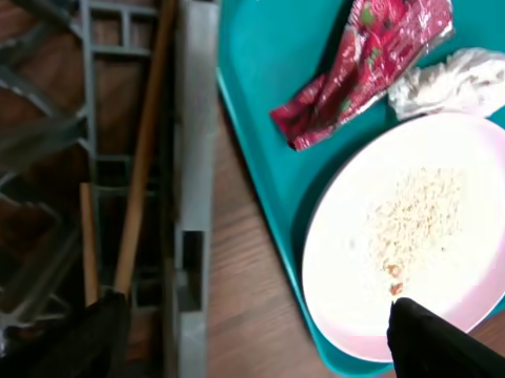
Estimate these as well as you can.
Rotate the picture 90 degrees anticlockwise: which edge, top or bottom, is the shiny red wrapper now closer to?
Top.
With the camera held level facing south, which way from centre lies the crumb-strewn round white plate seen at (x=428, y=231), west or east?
West.
